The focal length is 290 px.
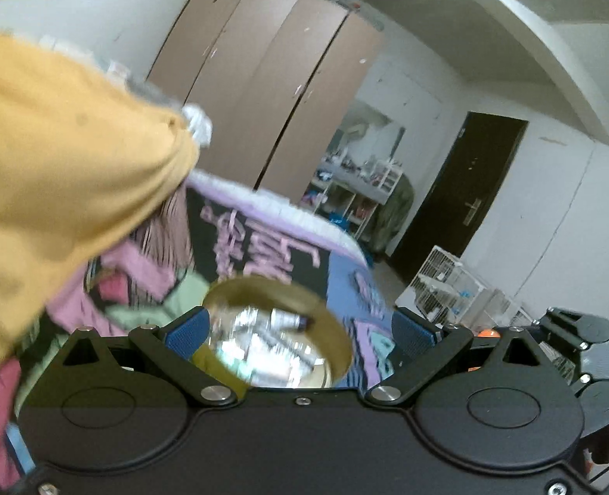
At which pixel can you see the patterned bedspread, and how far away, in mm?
(266,243), 848 mm

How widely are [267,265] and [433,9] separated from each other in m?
2.877

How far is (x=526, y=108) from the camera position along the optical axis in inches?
79.29

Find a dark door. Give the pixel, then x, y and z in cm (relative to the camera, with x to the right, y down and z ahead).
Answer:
[459,197], at (158.5, -50.1, 262.4)

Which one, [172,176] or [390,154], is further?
[390,154]

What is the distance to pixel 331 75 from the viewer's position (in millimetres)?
2042

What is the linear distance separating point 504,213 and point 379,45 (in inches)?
71.00

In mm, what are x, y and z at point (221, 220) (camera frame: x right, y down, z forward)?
(-245, -79, 827)

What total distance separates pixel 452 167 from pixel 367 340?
112.71 inches

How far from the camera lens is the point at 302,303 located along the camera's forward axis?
1.968 feet

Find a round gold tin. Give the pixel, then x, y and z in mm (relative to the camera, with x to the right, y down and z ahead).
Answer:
[335, 325], at (61, 152, 553)

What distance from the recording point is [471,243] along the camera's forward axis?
2.344 metres

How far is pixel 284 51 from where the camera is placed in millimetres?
1894

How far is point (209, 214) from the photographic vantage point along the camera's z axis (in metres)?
0.823

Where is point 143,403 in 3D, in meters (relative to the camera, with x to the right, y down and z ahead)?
(-0.036, 0.035, 0.051)

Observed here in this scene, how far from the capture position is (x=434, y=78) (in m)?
2.768

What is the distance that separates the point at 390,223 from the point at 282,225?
2.521 meters

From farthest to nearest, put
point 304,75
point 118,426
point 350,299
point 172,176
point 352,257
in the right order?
point 304,75
point 352,257
point 350,299
point 172,176
point 118,426

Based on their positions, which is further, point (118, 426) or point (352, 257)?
point (352, 257)

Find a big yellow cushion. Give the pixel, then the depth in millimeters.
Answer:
(72,170), 320 millimeters

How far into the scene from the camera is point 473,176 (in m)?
2.506
